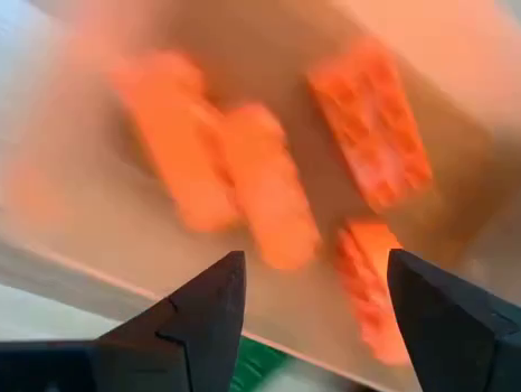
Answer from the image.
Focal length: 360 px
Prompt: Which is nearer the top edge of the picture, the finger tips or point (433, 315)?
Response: The finger tips.

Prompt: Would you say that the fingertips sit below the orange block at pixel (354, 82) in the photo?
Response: Yes.

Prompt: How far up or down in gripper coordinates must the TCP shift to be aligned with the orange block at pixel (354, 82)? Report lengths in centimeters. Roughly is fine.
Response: Up 5 cm.

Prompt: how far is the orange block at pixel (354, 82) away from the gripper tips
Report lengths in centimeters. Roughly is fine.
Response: 8 cm.

